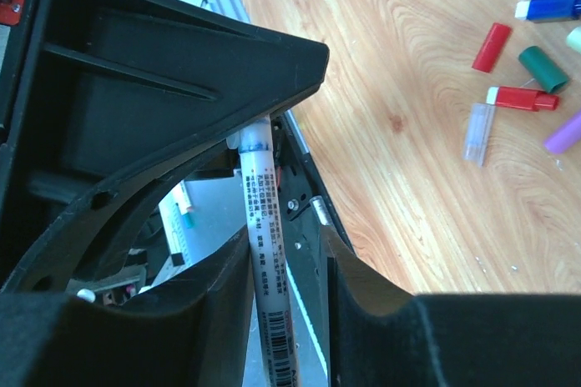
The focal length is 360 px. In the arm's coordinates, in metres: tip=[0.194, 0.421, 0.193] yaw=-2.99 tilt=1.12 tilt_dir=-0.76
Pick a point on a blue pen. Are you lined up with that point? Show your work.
Blue pen: at (560, 7)
Going straight down, the gripper lands at: (288, 231)
Gap right in the picture: about 0.046 m
Gap up in the picture: about 0.115 m
Picture right, in the arm's axes = (cos(yaw), sin(yaw)) = (cos(-2.99), sin(-2.99)) = (-0.989, -0.151)
Picture up, in the arm's axes = (-sin(yaw), cos(yaw)) = (0.151, -0.989)
Move = gap right * picture right + gap up * picture up = 0.046 * (-0.989, -0.151) + 0.115 * (0.151, -0.989) = (-0.028, -0.121) m
Goal = tip + move = (0.194, 0.421) + (-0.028, -0.121) = (0.166, 0.300) m
Distance to move = sqrt((-0.028)^2 + (-0.121)^2) = 0.124 m
Lined up (within 0.02 m)? 0.124 >= 0.02, so no
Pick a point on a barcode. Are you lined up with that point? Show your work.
Barcode: at (278, 330)
Going straight down, the gripper lands at: (288, 231)
Gap right in the picture: about 0.022 m (measured parallel to the ground, though from here the point appears left of the landing spot)
Gap up in the picture: about -0.028 m
Picture right, in the arm's axes = (cos(yaw), sin(yaw)) = (cos(-2.99), sin(-2.99)) = (-0.989, -0.151)
Picture up, in the arm's axes = (-sin(yaw), cos(yaw)) = (0.151, -0.989)
Move = gap right * picture right + gap up * picture up = 0.022 * (-0.989, -0.151) + (-0.028) * (0.151, -0.989) = (-0.026, 0.024) m
Goal = tip + move = (0.194, 0.421) + (-0.026, 0.024) = (0.168, 0.445) m
Distance to move = sqrt((-0.026)^2 + 0.024^2) = 0.035 m
Lined up (within 0.02 m)? 0.035 >= 0.02, so no
